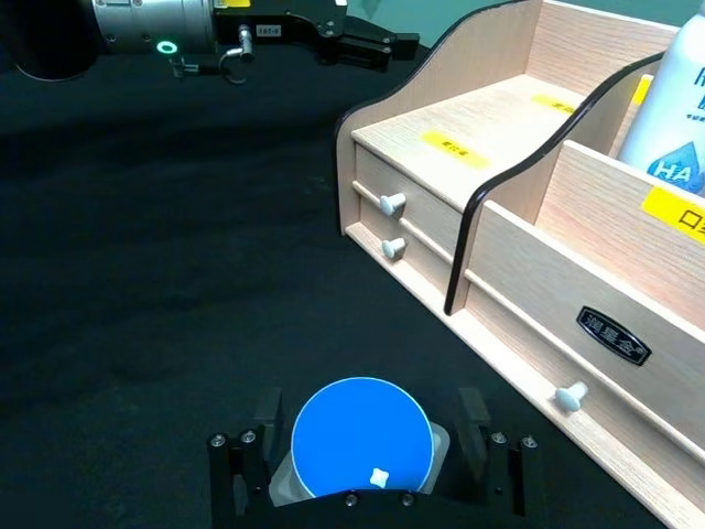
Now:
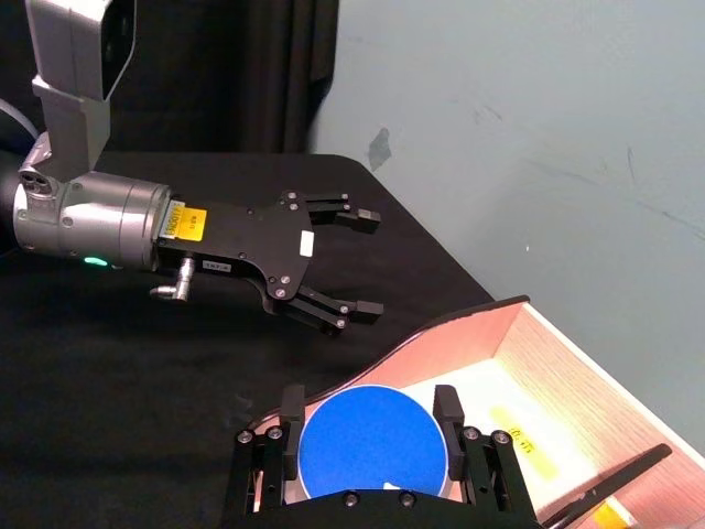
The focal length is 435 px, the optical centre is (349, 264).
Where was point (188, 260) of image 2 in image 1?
[244, 27]
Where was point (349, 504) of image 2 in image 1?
on the gripper
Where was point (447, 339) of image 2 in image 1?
[482, 37]
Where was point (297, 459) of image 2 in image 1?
on the gripper
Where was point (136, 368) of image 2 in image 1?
[216, 175]
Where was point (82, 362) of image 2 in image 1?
[170, 179]
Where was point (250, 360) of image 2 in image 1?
[310, 155]
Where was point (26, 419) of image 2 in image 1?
[145, 215]
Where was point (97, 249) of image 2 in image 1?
[166, 28]
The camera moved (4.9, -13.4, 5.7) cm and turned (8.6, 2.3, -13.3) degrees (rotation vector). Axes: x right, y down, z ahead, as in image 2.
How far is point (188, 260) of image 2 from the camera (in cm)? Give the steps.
Match in image 1: (244, 27)
Lens distortion: small
Without the rotation = (244, 27) rotated by (-8.6, -2.3, 13.3) degrees = (280, 86)
Parallax in y = 86 - 260 = -174 px
Pixels from centre = 86 - 264 = -178 px
Depth = (focal length * move down - pixels from centre * move ahead) / parallax = (435 * (-13.4) - (-178) * 5.7) / (-174) = (-5829 - (-1014.6)) / (-174) = -4814.4 / (-174) = 27.7 cm
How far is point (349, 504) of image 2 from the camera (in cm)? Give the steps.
Match in image 1: it moves with the camera, so can't triangulate
Depth ~ 11.0 cm
